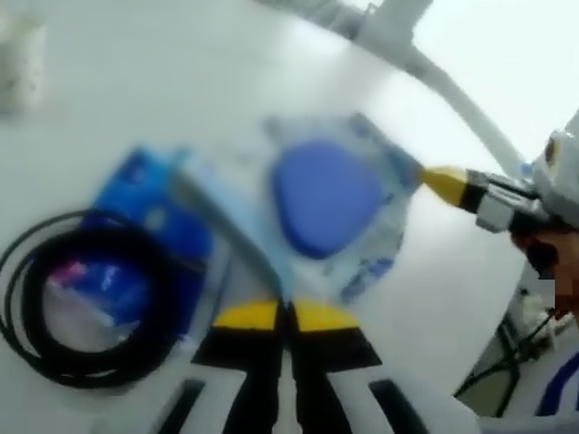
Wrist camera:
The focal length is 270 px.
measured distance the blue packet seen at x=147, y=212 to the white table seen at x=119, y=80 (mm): 187
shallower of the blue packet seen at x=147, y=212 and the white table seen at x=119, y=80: blue packet
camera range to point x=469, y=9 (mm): 1480
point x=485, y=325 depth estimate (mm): 286
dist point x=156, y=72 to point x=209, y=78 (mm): 72
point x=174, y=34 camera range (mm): 341
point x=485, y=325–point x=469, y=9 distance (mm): 2716
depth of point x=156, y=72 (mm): 264
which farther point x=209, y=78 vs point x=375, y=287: point x=209, y=78
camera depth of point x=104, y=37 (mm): 256
